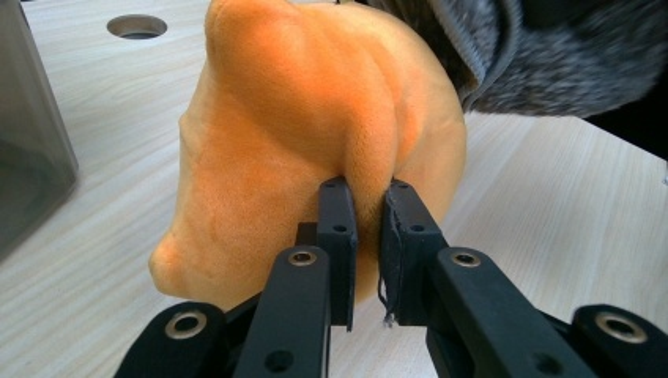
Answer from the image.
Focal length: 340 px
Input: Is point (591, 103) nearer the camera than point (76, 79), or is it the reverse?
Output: point (591, 103)
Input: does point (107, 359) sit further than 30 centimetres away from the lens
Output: no
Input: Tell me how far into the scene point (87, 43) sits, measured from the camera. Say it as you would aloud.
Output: twenty-eight centimetres
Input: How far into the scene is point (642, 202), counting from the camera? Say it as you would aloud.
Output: twenty-eight centimetres
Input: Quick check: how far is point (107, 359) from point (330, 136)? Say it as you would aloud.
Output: thirteen centimetres
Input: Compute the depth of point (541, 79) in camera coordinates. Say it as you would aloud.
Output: fourteen centimetres
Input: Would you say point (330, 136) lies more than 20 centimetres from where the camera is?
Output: no
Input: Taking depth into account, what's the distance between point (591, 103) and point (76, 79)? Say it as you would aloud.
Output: thirty-two centimetres
